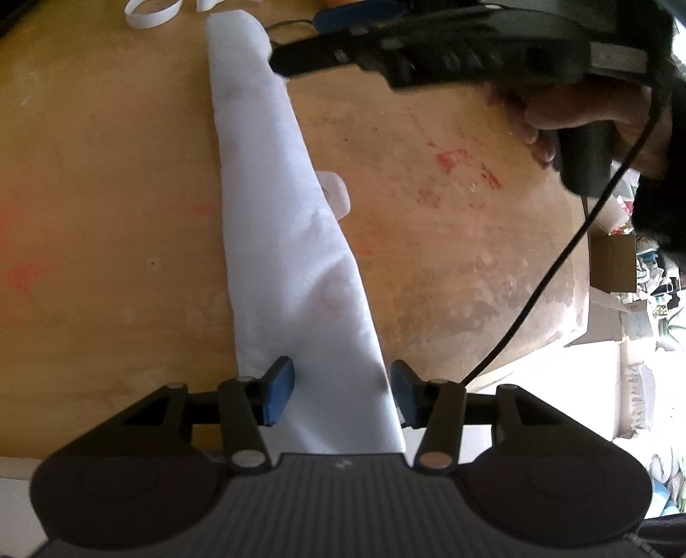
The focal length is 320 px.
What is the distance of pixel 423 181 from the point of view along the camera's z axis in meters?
0.233

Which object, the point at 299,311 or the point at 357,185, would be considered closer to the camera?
the point at 299,311

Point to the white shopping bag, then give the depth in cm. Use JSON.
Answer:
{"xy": [291, 240], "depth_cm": 14.8}

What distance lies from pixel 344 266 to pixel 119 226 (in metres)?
0.121

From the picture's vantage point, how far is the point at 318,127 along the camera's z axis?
0.204 metres

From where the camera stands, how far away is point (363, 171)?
0.211 meters

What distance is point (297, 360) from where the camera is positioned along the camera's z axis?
139 millimetres

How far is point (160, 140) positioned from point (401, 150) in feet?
0.572

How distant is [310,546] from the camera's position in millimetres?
36

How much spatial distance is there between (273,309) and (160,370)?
0.066 metres

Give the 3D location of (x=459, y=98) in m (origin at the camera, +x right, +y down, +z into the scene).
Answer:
(0.130, -0.206, 0.288)

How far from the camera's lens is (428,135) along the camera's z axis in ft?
0.824

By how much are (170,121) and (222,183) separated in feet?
0.207

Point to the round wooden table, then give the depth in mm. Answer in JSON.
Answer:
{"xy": [107, 171], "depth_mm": 138}

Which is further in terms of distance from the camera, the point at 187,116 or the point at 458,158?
the point at 458,158

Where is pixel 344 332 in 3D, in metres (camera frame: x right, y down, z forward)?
(0.002, 0.020, 0.140)

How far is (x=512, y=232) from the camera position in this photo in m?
0.269

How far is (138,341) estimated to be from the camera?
13.3cm

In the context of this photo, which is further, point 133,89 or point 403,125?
point 403,125

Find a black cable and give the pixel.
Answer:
[535,295]
